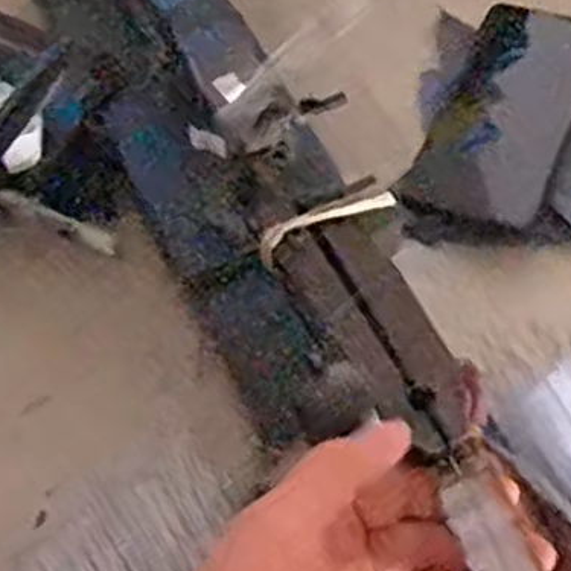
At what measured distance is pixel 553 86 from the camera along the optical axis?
0.630 meters

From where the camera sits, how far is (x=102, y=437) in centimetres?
56.3

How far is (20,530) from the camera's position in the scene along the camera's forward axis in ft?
1.795

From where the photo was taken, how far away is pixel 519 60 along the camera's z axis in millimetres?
644

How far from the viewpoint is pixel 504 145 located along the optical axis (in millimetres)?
618

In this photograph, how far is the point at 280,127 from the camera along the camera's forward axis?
0.458 m

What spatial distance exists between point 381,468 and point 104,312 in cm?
26.3

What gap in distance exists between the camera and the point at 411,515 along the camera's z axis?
399 mm

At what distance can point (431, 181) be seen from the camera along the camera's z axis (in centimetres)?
61.0

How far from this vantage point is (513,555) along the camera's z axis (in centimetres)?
38.3

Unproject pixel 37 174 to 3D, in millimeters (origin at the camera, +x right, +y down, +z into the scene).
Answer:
(-135, -61, 588)

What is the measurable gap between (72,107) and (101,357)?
13.4 centimetres

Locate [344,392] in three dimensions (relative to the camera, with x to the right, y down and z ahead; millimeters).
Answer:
(22, 38, 400)

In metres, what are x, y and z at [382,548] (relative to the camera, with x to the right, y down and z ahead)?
(0.035, 0.093, 0.398)

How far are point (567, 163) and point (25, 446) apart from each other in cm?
33.3
